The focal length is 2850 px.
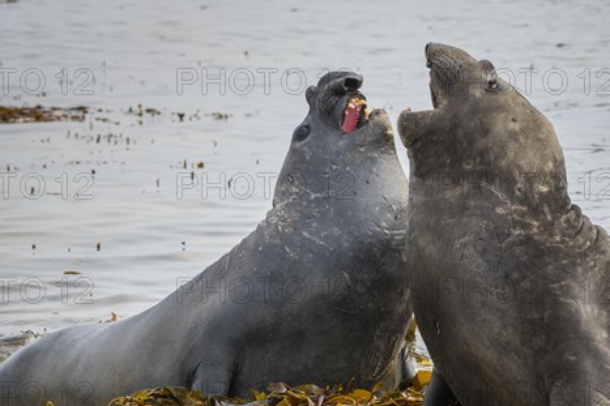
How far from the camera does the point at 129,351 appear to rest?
17213 mm

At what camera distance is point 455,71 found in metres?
13.2

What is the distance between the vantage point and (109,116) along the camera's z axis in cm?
4617

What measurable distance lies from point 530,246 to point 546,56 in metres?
46.1

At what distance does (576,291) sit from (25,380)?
7203 millimetres

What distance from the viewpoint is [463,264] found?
494 inches

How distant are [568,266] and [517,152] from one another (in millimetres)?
629

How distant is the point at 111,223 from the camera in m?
29.5

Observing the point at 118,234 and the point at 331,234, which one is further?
the point at 118,234

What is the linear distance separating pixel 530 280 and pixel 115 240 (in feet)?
51.7

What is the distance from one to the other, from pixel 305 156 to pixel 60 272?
9.84 metres

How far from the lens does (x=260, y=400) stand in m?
14.4

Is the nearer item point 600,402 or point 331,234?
point 600,402

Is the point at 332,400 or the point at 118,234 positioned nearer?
the point at 332,400

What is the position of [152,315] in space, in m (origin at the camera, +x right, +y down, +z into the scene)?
(-0.92, 0.68, 17.25)

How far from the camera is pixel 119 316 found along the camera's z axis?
2253 cm

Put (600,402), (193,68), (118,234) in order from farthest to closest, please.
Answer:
(193,68) → (118,234) → (600,402)

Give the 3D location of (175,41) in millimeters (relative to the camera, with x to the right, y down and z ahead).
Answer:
(-3204, -4013, 70652)

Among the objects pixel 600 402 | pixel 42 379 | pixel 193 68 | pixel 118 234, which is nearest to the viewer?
pixel 600 402

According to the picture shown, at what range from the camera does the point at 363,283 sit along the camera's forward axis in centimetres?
1544

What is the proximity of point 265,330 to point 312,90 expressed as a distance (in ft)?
6.09

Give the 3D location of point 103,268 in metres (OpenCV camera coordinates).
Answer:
(-1.84, 0.60, 26.06)

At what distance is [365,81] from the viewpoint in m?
49.5
